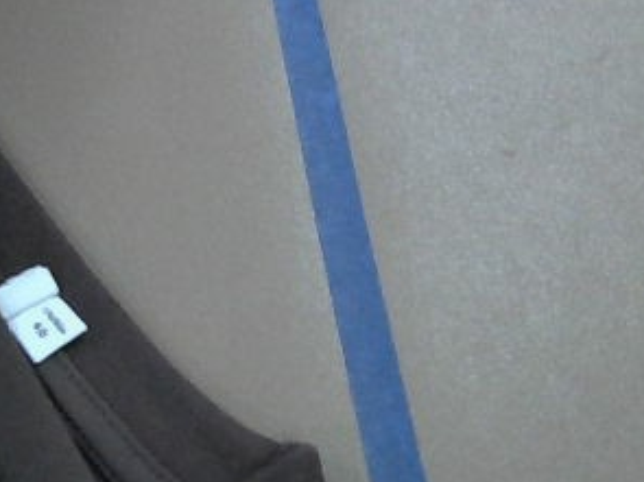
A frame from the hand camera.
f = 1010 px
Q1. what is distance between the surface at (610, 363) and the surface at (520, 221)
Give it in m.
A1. My estimate is 0.03 m.

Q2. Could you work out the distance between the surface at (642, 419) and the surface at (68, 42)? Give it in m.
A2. Best guess: 0.14 m.

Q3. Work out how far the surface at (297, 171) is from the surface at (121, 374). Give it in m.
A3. ~0.06 m

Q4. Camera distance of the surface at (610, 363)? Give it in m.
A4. About 0.20 m.

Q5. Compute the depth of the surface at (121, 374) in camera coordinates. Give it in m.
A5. That's 0.19 m.

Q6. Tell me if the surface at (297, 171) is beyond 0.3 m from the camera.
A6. No.

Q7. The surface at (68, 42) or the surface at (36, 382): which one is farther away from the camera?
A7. the surface at (68, 42)

